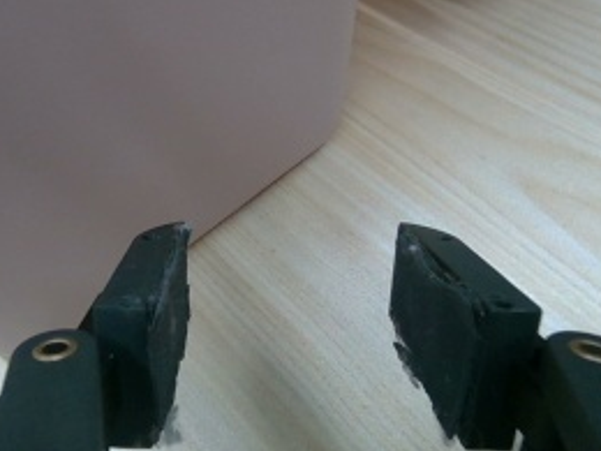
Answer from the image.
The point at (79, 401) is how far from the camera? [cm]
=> Approximately 5.8 cm.
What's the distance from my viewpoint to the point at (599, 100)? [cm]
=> Somewhere near 20.0 cm.
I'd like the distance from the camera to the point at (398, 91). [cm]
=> It's roughly 20.2 cm from the lens.
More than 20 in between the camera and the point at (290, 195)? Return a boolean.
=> False
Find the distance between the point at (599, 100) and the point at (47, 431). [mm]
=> Straight line: 214 mm.
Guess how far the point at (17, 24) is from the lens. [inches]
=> Estimated at 3.1 in.
